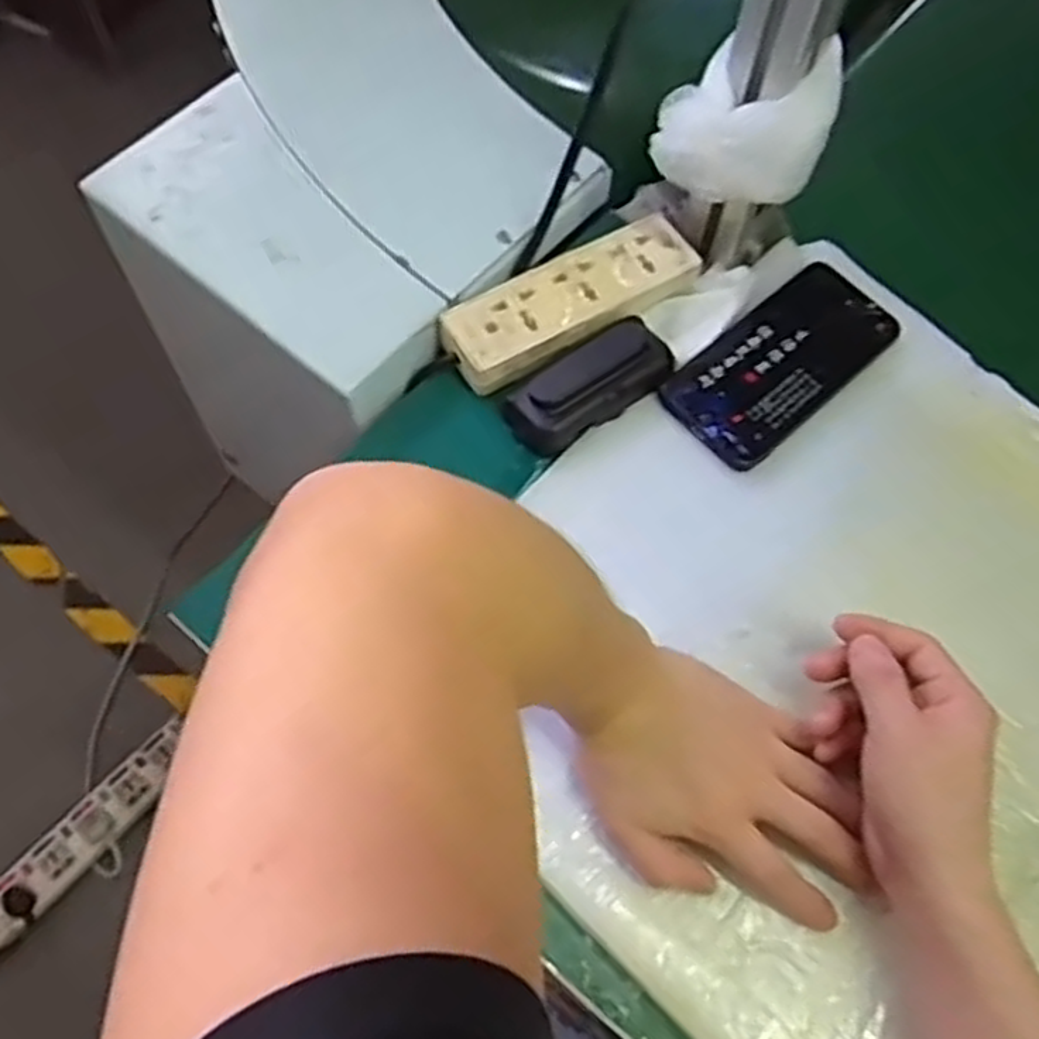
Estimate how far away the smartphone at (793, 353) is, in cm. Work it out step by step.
Edge pixels: (695, 438), (859, 290)
Physical size across the line of sight ≈ 13.7 cm
Apparent size = √((859 - 695)² + (438 - 290)²) = 221 px
Focal length ≈ 970 px
Depth = focal length × physical size / apparent size = 970 × 13.7 / 221 = 60.1 cm
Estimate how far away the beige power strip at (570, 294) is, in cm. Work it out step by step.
Edge pixels: (455, 360), (689, 244)
Physical size across the line of sight ≈ 16.6 cm
Apparent size = √((689 - 455)² + (360 - 244)²) = 261 px
Depth = focal length × physical size / apparent size = 970 × 16.6 / 261 = 61.7 cm
